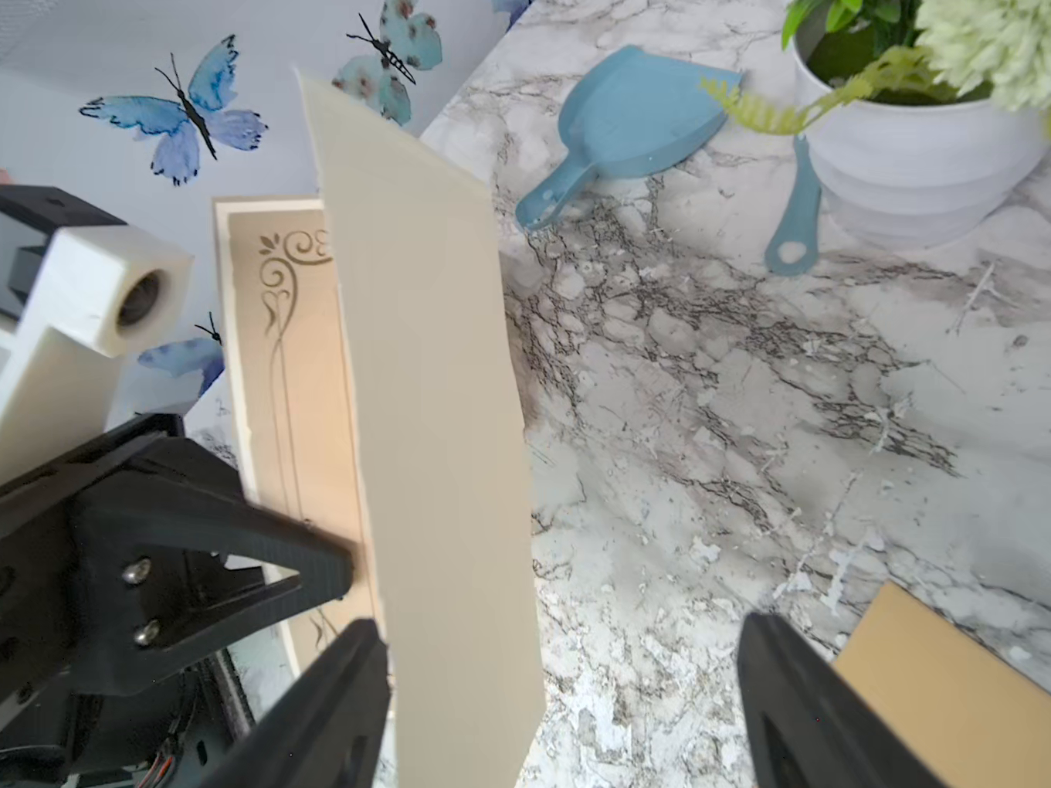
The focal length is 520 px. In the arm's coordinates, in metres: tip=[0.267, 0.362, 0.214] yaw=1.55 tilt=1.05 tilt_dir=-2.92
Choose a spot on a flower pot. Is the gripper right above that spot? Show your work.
Flower pot: pixel (914, 170)
Where the gripper would land: (710, 678)
Gap right in the image ≈ 0.130 m
Gap up in the image ≈ 0.187 m
Image right, in the arm's axes = (cos(yaw), sin(yaw)) = (cos(1.55), sin(1.55)) = (0.021, 1.000)
Image up, in the arm's axes = (-sin(yaw), cos(yaw)) = (-1.000, 0.021)
Move = gap right × image right + gap up × image up = 0.130 × (0.021, 1.000) + 0.187 × (-1.000, 0.021) = (-0.184, 0.134) m
Target = tip + move = (0.267, 0.362) + (-0.184, 0.134) = (0.083, 0.496) m
Distance to move = √((-0.184)² + 0.134²) = 0.228 m
Lined up (within 0.02 m)? 0.228 ≥ 0.02, so no
